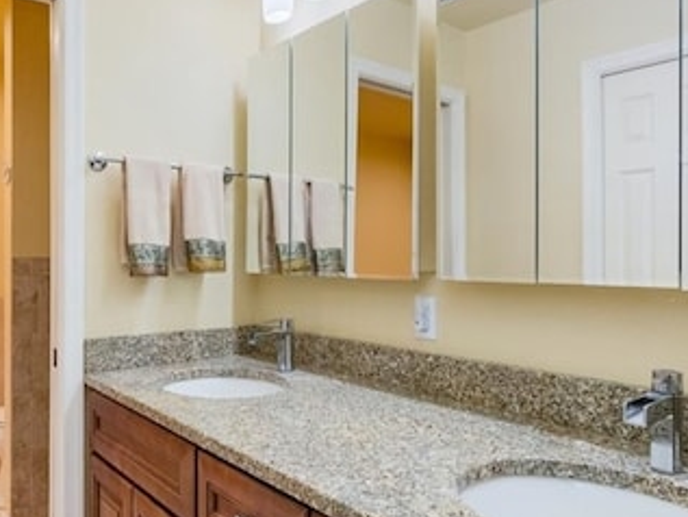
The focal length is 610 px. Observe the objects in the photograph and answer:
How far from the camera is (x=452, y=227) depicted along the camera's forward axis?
150 centimetres

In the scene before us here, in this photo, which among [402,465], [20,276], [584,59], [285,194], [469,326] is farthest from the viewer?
[20,276]

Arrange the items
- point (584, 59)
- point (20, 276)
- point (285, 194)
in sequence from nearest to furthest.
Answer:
point (584, 59), point (285, 194), point (20, 276)

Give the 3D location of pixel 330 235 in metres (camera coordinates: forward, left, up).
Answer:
(1.84, 0.04, 0.07)

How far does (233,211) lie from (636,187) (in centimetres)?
135

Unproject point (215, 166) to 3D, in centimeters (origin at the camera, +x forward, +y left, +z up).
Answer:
(204, 44, 31)

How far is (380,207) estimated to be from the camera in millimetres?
1683

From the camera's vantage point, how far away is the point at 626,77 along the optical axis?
3.86ft

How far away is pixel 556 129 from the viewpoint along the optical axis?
1.29 m

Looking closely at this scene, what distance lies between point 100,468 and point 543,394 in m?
1.19

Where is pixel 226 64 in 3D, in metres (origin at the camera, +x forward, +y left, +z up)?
(2.12, 0.42, 0.68)

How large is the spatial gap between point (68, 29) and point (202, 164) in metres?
0.56

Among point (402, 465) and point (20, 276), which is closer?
point (402, 465)

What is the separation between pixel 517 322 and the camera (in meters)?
1.40

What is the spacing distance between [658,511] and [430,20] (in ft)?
4.00

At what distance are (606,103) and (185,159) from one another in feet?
4.30

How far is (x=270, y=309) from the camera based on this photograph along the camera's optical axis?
7.04 ft

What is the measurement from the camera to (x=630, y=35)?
1.18 metres

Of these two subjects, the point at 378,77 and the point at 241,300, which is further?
the point at 241,300

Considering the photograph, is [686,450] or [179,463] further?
[179,463]

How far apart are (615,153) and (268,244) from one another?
1.17 meters

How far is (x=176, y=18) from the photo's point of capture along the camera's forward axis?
6.57 feet

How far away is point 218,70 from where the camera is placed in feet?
6.89
